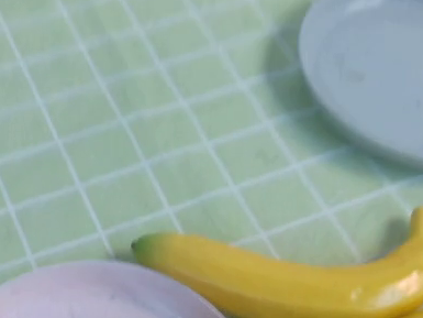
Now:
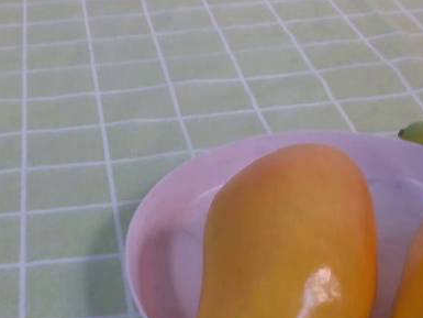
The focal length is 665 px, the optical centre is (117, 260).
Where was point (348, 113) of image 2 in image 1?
[92, 202]
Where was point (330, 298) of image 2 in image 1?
out of view
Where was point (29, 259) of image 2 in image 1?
out of view
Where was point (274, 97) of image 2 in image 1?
[24, 186]
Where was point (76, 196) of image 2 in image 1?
out of view
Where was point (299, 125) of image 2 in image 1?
[50, 226]
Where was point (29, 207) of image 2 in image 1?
out of view
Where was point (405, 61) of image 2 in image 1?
[140, 114]
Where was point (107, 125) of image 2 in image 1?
out of view
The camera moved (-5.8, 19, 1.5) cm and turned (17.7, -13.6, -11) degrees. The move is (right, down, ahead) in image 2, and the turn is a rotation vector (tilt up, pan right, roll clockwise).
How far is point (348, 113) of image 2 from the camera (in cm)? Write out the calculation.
Same point in image 1: (92, 202)
Lens distortion: small
Corrected for the turn = (92, 202) rotated by (-17.7, 13.6, 11) degrees = (245, 423)
Disparity in y = 423 - 113 = 310 px
Pixels from centre = 423 - 260 = 163 px
Depth = (focal length × move down - pixels from centre × move ahead) / disparity = (665 × 19 - 163 × 1.5) / 310 = (12635 - 244.5) / 310 = 12390.5 / 310 = 40.0 cm
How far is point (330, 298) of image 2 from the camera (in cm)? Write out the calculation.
Same point in image 1: out of view, so can't triangulate
Depth ≈ 22.6 cm
